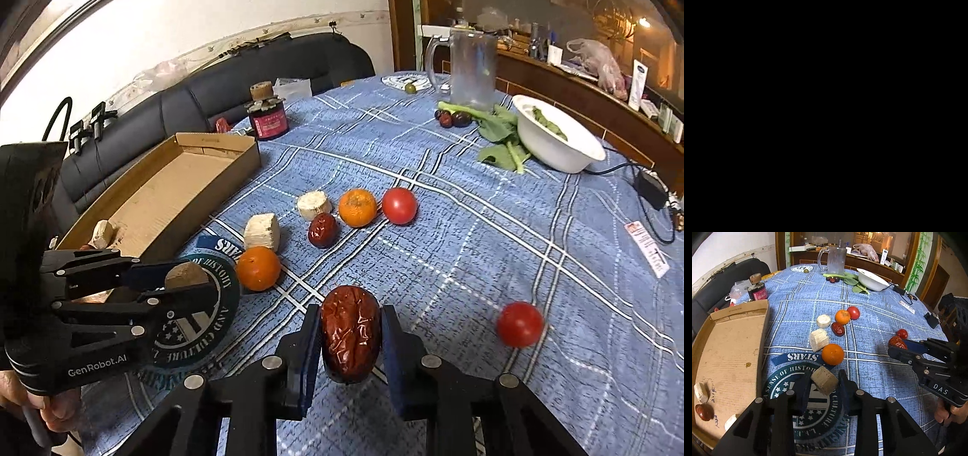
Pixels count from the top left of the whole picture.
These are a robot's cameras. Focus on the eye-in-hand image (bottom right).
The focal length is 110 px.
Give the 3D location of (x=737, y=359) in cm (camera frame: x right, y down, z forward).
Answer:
(-15.8, 2.7, 14.3)

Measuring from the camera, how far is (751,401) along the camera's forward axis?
110mm

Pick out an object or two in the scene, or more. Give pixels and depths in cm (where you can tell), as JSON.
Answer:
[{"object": "date", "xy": [704, 412]}, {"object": "glass mug", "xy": [836, 259]}, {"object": "white bowl", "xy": [871, 279], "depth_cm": 30.7}, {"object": "tray", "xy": [726, 344]}, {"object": "corked dark jar", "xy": [757, 290], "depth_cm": 22.6}]

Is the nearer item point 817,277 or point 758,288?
point 758,288

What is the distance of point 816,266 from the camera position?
19.43 inches

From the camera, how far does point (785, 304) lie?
0.247 metres

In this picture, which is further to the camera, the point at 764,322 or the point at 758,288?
the point at 758,288

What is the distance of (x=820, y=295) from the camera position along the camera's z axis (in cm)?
28.0

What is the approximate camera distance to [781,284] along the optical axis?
1.063 feet

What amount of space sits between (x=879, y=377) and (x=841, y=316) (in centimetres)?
13.5

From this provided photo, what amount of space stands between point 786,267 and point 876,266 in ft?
3.845

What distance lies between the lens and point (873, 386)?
14.8 centimetres

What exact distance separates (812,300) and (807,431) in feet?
0.915

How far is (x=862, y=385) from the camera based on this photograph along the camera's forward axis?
149 millimetres

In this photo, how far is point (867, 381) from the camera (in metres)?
0.153

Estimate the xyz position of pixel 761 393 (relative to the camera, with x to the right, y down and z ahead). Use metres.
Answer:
(-0.091, 0.070, 0.120)

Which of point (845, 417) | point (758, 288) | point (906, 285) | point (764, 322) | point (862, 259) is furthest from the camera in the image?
point (906, 285)

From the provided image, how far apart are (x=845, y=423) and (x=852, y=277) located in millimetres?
497
